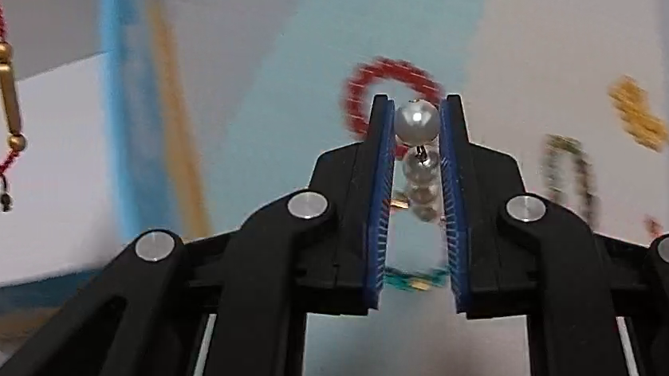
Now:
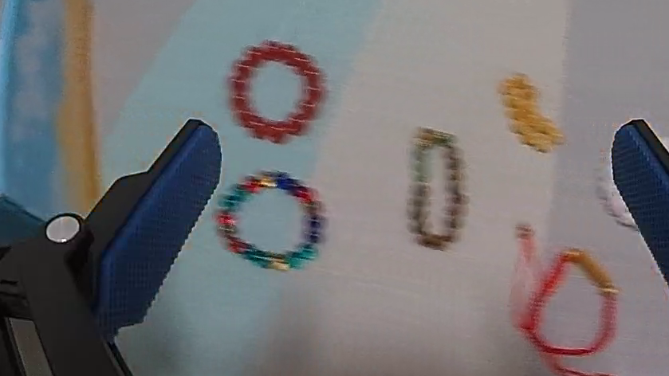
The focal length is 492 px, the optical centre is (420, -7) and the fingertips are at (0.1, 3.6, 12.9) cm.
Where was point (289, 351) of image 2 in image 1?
[445, 371]
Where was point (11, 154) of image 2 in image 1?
[137, 196]
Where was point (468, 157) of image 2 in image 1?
[593, 160]
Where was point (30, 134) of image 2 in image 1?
[146, 171]
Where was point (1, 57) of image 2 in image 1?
[109, 89]
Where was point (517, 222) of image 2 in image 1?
[644, 217]
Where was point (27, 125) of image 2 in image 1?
[143, 162]
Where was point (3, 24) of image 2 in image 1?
[104, 51]
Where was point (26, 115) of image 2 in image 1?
[140, 151]
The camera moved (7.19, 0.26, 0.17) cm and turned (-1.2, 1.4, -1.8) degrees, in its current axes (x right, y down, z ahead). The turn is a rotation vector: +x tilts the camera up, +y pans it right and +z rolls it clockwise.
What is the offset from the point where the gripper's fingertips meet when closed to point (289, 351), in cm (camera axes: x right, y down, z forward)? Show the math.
Same point in image 1: (445, 371)
Lens distortion: too large to triangulate
Estimated depth ≈ 20.7 cm
Right of the camera ≈ -7.1 cm
Down from the camera ≈ 19.4 cm
From the fingertips = (right, down, depth) - fingertips = (-7.1, 19.4, 20.7) - (0.1, 3.6, 12.9) = (-7.2, 15.8, 7.8) cm
Between the fingers? no
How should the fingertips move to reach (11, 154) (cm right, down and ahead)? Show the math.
Same point in image 1: (137, 196)
Lens distortion: too large to triangulate
Estimated depth ≈ 16.7 cm
Right of the camera ≈ -19.9 cm
Down from the camera ≈ 7.9 cm
From the fingertips = (right, down, depth) - fingertips = (-19.9, 7.9, 16.7) - (0.1, 3.6, 12.9) = (-20.0, 4.3, 3.8) cm
Between the fingers? no
